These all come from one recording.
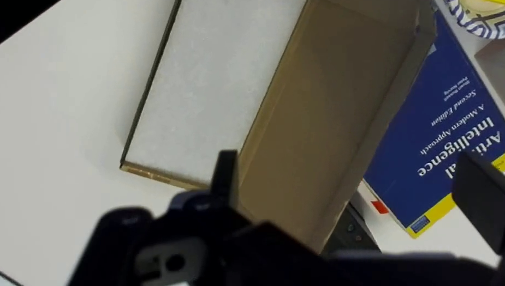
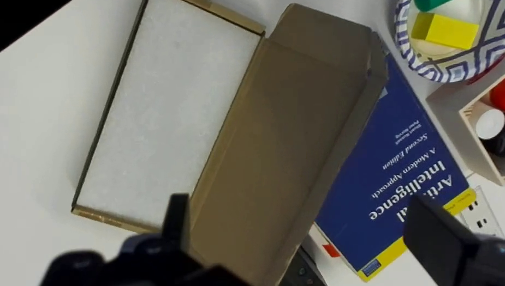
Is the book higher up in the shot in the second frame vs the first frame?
no
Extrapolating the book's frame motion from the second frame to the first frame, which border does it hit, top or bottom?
top
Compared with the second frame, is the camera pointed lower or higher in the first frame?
lower
